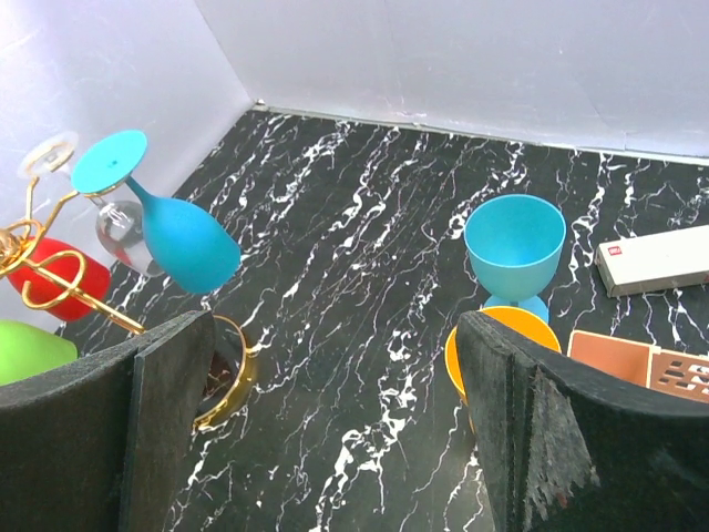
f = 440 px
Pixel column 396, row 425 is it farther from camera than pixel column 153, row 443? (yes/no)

yes

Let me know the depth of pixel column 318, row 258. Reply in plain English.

Pixel column 318, row 258 sits about 651 mm away.

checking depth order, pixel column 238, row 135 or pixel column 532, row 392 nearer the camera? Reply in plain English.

Pixel column 532, row 392 sits closer.

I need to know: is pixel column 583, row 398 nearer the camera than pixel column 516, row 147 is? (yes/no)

yes

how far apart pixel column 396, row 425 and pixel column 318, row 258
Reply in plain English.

Estimated: 272 mm.

